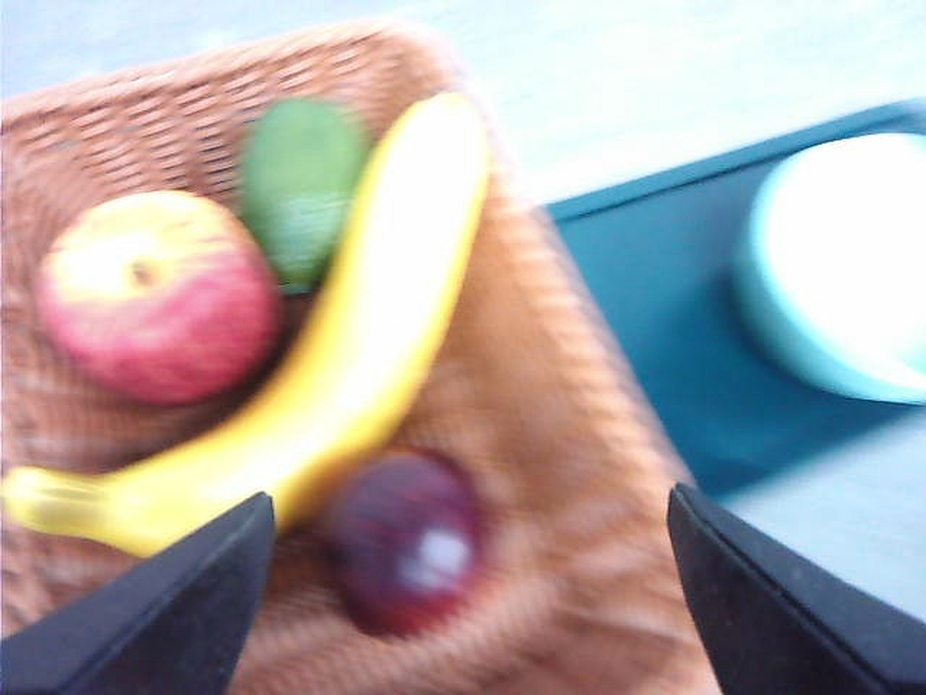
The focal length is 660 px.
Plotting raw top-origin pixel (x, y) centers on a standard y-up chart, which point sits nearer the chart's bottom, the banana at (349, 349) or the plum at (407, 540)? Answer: the banana
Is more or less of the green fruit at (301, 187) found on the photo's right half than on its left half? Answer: less
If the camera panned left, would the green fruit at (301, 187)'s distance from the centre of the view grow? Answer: no
